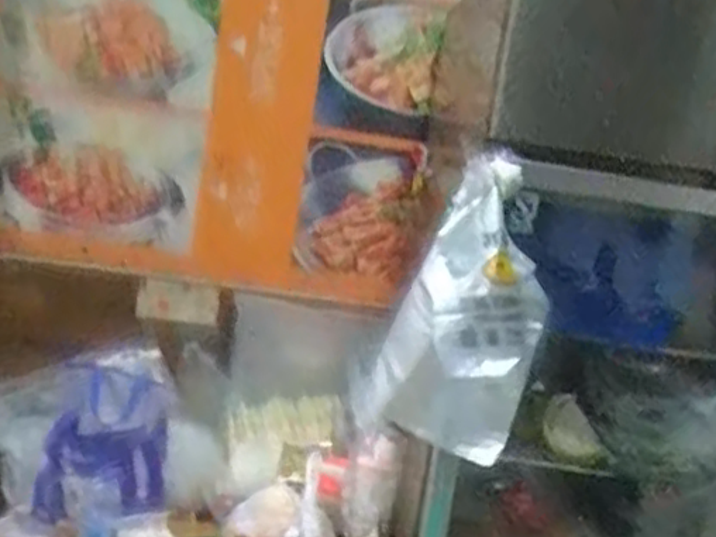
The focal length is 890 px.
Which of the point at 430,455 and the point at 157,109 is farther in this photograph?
the point at 157,109

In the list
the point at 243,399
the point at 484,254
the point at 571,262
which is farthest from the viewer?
the point at 243,399

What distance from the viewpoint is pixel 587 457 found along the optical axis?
1603 millimetres

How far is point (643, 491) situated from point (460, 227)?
0.63m

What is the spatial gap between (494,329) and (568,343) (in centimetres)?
29.4

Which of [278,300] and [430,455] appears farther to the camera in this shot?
[278,300]

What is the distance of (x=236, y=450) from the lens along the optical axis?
1.85 meters

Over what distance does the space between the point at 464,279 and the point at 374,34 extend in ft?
2.86

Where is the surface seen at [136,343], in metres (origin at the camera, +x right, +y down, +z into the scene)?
(-0.510, 0.172, 2.018)

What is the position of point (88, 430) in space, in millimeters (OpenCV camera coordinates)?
(-482, 290, 1565)

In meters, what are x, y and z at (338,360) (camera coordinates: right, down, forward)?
(-0.044, 0.212, 2.041)

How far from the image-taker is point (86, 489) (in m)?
1.57

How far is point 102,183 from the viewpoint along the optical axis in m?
2.11

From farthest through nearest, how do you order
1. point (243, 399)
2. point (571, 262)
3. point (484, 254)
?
1. point (243, 399)
2. point (571, 262)
3. point (484, 254)

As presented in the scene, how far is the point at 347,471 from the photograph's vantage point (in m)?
1.72

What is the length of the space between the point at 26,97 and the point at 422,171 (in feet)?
2.97

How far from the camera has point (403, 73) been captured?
2038 millimetres

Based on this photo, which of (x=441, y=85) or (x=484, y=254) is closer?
(x=484, y=254)

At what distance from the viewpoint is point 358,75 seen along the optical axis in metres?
2.03

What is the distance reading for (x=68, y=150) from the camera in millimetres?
2045

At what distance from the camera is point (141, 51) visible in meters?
2.19

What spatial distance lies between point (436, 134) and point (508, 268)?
68.4 centimetres

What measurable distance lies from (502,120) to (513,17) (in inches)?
7.71
